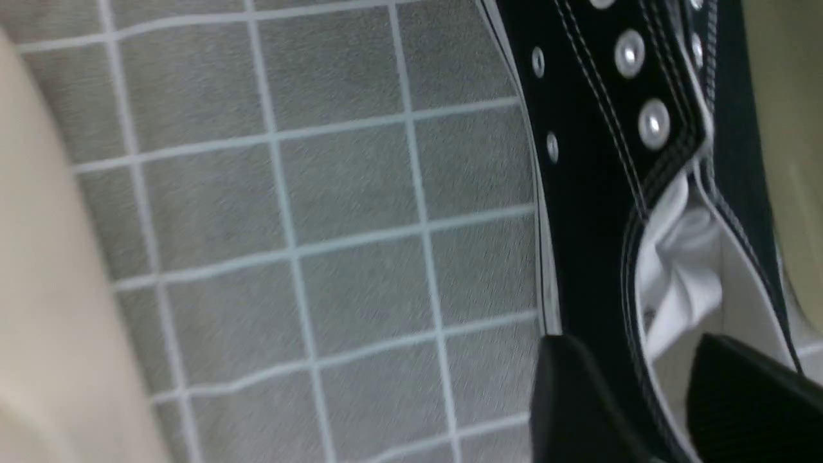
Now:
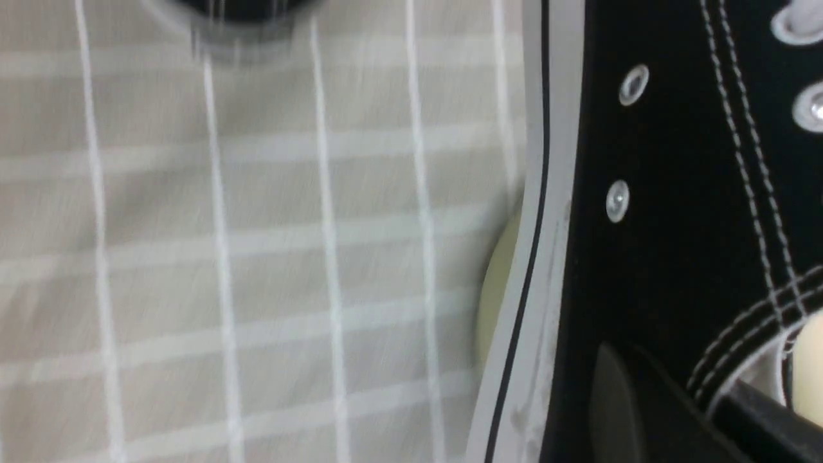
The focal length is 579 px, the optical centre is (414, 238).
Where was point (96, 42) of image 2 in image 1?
out of view
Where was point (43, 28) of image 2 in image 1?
out of view
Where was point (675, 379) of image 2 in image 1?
on the gripper
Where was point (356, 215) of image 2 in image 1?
out of view
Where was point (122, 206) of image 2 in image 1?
out of view
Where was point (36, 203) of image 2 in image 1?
out of view
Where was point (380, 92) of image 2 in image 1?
out of view
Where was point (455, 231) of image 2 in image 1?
out of view
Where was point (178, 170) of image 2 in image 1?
out of view
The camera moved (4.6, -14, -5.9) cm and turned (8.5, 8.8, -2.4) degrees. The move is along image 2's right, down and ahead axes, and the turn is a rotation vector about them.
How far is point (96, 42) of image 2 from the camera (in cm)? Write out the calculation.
Same point in image 1: out of view, so can't triangulate
Estimated depth ≈ 25.0 cm
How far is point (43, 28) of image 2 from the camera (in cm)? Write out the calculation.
Same point in image 1: out of view, so can't triangulate
Estimated depth ≈ 24.4 cm
